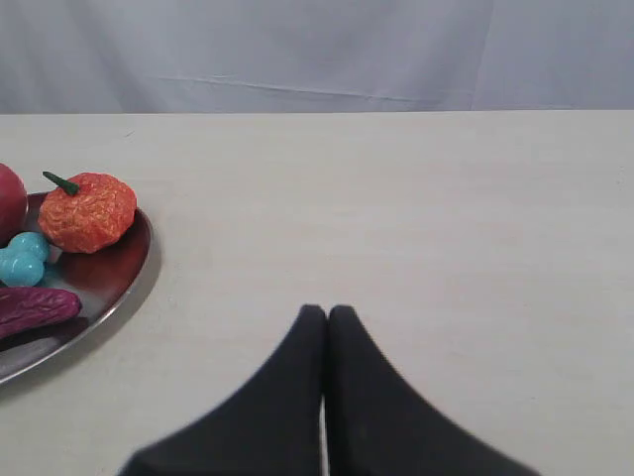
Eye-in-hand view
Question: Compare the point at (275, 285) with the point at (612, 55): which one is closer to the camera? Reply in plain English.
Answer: The point at (275, 285) is closer.

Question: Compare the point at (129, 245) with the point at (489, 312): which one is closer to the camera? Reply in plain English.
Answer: The point at (489, 312) is closer.

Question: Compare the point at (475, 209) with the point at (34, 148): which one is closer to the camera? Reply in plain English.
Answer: The point at (475, 209) is closer.

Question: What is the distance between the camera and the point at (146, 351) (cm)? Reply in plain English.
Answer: 34.5 cm from the camera.

